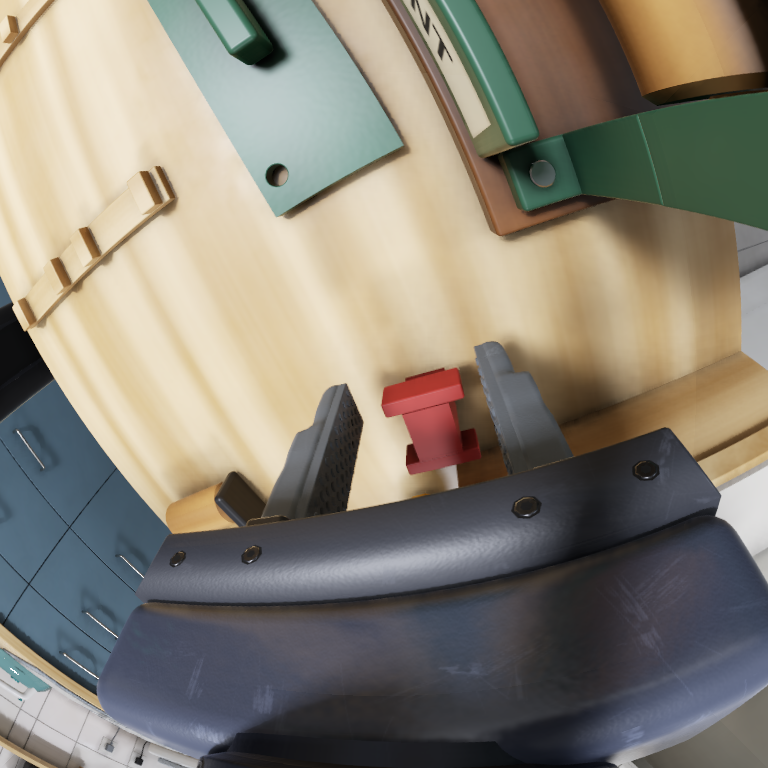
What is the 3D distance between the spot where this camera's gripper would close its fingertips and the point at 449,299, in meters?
0.05

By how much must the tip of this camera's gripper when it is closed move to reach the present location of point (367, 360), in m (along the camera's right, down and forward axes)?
(-0.021, -0.012, 0.039)

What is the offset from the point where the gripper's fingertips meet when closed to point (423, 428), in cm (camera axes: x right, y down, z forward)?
(0.4, 1.8, 1.0)

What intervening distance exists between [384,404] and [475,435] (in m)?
0.05

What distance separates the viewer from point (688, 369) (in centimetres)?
18.1

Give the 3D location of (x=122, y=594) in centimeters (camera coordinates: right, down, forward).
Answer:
(-88.5, 71.3, 100.9)

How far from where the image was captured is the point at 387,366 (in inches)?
7.70

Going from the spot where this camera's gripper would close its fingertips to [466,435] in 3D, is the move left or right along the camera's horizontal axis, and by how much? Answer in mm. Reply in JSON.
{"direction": "right", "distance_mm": 25}

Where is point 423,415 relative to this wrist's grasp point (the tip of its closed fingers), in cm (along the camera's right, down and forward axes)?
(0.4, 1.2, 0.7)

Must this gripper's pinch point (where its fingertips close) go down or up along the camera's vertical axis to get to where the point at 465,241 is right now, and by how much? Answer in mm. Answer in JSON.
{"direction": "up", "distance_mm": 63}

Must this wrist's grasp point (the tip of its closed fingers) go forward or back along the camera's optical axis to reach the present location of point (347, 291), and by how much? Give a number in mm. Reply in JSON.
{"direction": "forward", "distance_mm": 23}

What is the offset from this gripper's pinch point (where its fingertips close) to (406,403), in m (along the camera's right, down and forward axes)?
(-0.003, 0.007, 0.005)

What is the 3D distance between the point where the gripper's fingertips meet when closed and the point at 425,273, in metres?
0.05

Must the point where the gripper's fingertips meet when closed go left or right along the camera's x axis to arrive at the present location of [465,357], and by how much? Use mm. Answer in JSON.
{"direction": "right", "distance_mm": 27}

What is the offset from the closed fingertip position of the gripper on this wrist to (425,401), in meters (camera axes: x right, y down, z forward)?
(0.004, 0.006, 0.004)

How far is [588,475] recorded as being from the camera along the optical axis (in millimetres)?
57

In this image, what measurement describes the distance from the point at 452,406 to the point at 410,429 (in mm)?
23

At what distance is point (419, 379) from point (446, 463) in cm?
4.0

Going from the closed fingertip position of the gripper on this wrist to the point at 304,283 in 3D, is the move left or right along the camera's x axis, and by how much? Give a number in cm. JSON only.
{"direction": "left", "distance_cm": 5.0}

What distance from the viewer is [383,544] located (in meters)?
0.06
